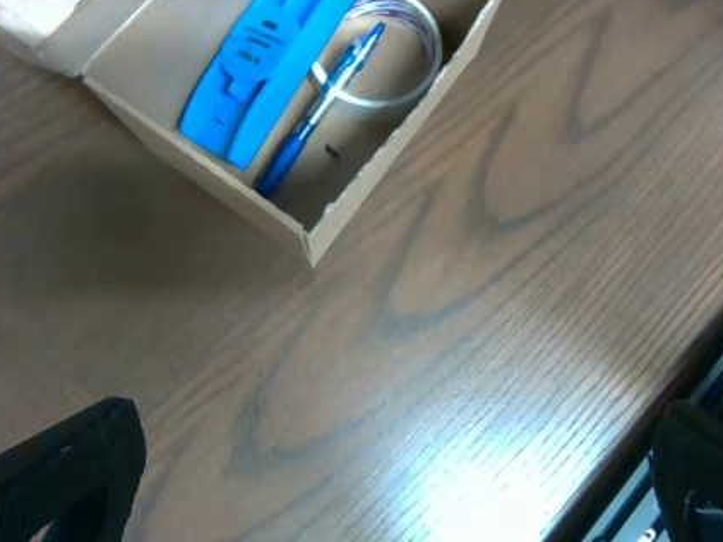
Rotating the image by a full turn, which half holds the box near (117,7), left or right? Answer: Left
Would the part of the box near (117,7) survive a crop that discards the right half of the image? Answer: Yes
